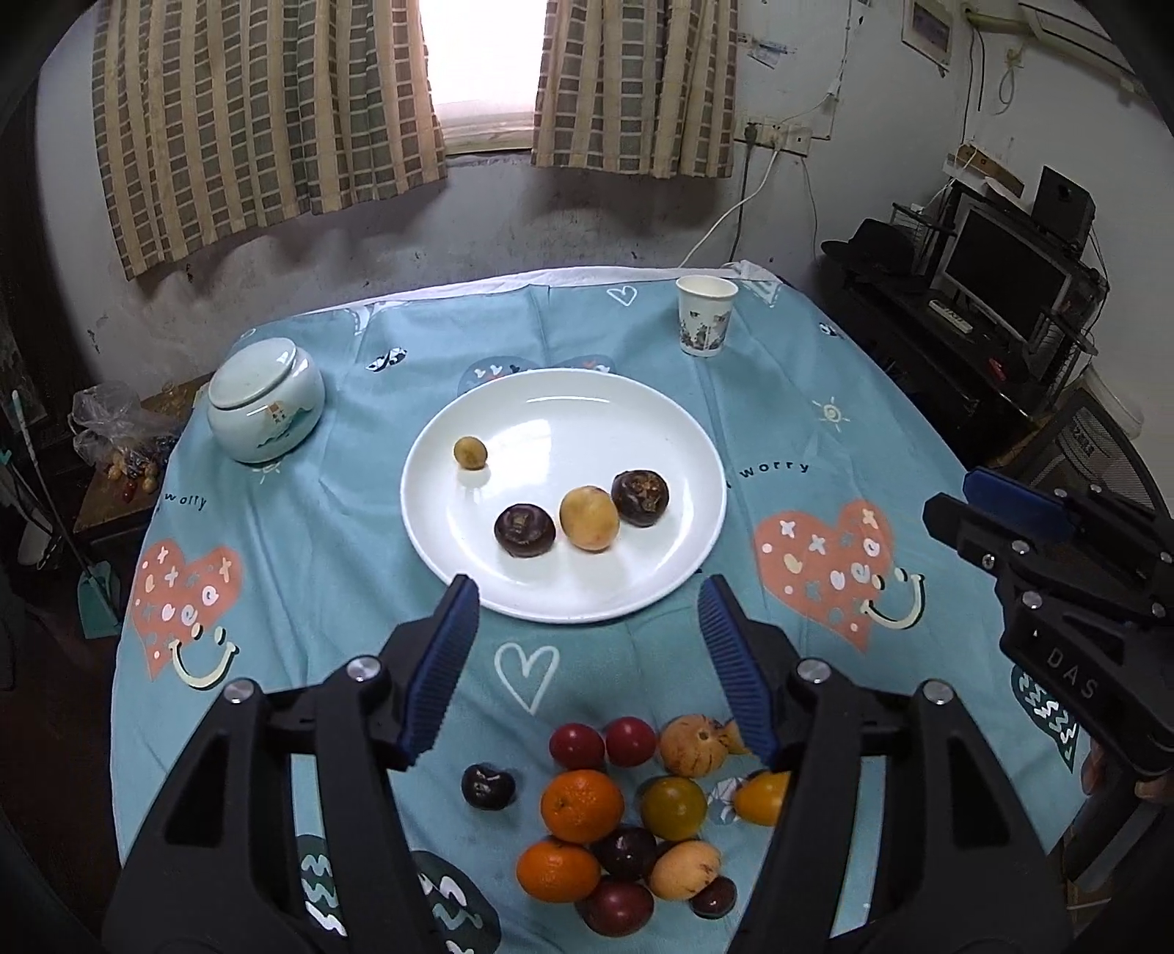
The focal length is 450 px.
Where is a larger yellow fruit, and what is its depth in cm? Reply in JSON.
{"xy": [589, 518], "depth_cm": 31.4}
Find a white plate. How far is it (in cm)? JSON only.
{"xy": [573, 412], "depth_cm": 42.5}
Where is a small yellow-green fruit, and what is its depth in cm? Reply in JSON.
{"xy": [470, 452], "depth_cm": 36.4}
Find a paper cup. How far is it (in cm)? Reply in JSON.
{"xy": [705, 316], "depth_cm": 47.4}
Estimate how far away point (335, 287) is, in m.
0.939
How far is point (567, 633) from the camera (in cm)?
28.8
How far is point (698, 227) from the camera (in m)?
1.071
